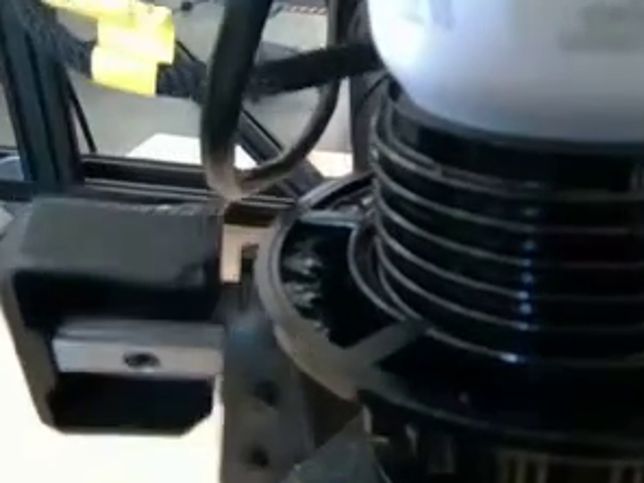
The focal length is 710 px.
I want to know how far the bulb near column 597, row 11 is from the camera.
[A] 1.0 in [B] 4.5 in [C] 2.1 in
[C] 2.1 in

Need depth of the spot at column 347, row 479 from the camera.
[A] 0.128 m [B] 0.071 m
[B] 0.071 m

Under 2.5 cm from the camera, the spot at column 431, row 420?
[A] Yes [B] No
[B] No

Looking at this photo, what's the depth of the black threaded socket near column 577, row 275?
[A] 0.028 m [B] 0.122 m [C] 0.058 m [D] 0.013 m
[C] 0.058 m

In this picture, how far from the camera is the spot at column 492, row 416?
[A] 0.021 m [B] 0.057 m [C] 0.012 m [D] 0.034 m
[B] 0.057 m

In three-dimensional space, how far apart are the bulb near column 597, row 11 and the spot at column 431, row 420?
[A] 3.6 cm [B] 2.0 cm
[A] 3.6 cm

